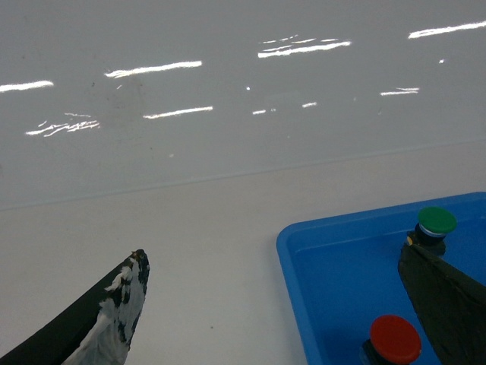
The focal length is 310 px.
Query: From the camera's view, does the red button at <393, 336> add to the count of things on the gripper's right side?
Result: yes
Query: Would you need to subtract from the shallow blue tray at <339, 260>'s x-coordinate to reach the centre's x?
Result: yes
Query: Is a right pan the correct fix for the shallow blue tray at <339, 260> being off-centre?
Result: yes
